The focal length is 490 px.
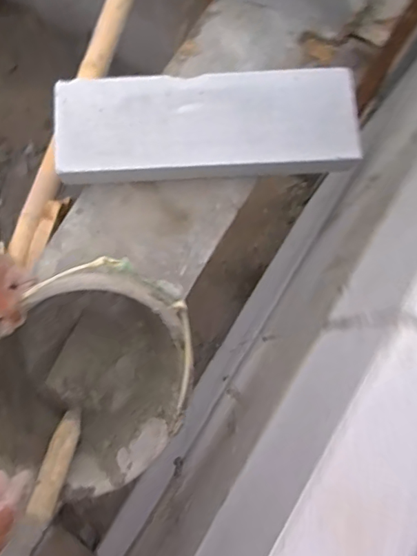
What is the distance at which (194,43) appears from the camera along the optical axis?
109.9 cm

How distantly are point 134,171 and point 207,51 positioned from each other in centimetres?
37.2

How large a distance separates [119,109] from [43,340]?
50.6cm

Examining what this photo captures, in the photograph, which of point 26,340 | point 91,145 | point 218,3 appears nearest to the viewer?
point 26,340

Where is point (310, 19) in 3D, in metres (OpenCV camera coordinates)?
(0.234, -0.595, 1.110)

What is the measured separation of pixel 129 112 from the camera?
98.2 centimetres

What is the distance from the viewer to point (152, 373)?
0.698 m

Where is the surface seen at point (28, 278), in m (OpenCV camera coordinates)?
(-0.207, 0.001, 0.555)

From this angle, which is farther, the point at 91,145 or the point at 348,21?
the point at 348,21

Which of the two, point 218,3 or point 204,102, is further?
point 218,3

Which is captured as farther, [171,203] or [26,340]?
[171,203]

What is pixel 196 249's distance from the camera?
1031 millimetres

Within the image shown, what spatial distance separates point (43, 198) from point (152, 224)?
0.316 m

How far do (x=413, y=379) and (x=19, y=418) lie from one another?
1.708 feet

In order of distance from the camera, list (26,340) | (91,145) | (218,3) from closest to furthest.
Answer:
(26,340) < (91,145) < (218,3)

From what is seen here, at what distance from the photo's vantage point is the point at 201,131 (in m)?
0.980

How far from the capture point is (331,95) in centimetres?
100.5

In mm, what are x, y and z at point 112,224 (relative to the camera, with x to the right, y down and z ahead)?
(-202, -113, 1017)

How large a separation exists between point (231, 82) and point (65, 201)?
18.60 inches

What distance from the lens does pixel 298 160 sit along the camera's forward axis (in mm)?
980

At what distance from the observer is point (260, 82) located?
3.344 feet

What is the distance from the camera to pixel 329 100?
3.295 ft

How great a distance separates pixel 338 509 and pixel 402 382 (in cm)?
8.7
